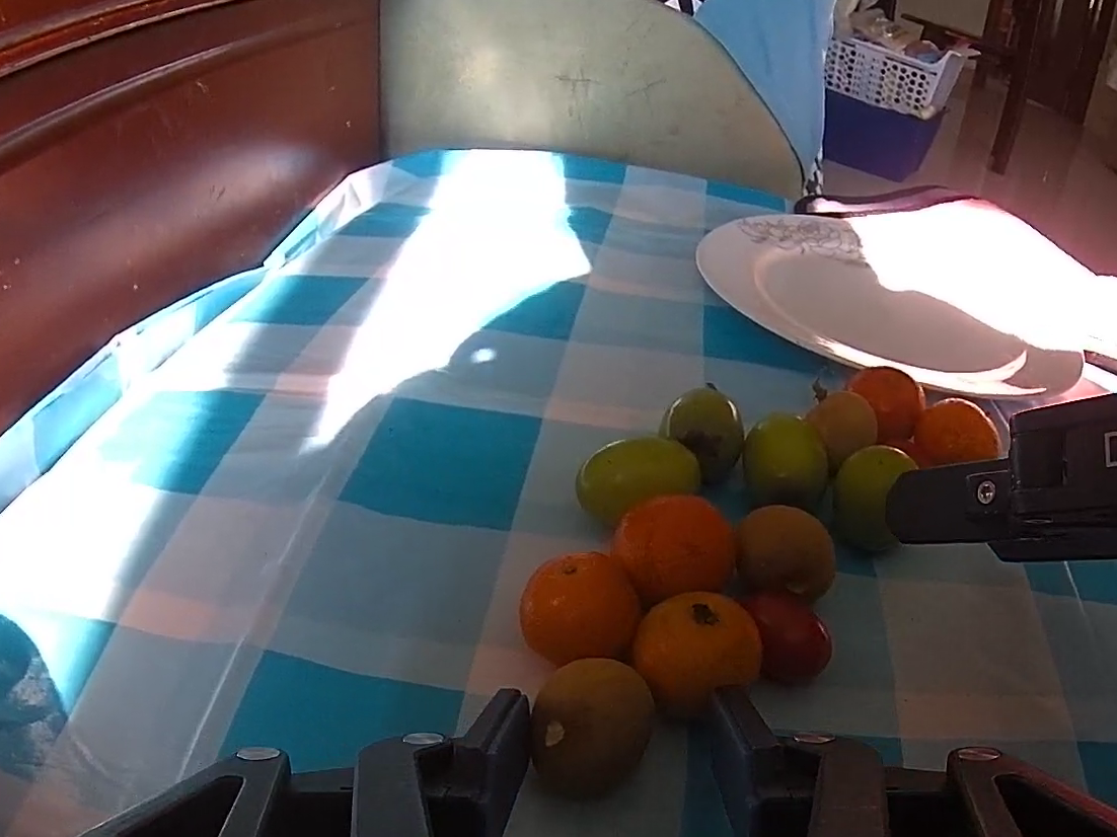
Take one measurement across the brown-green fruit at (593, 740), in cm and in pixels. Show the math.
Real size ≈ 3.1 cm
Edge pixels: (593, 658), (593, 799)
Size in the image = 799 - 658 = 141 px
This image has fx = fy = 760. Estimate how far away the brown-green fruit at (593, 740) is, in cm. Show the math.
Depth = focal length × real size / size in the image = 760 × 3.1 / 141 = 16.7 cm
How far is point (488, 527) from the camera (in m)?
0.225
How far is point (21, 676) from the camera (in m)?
0.165
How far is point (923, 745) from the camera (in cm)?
18.1
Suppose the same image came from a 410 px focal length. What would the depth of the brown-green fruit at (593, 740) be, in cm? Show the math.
Depth = focal length × real size / size in the image = 410 × 3.1 / 141 = 9.0 cm
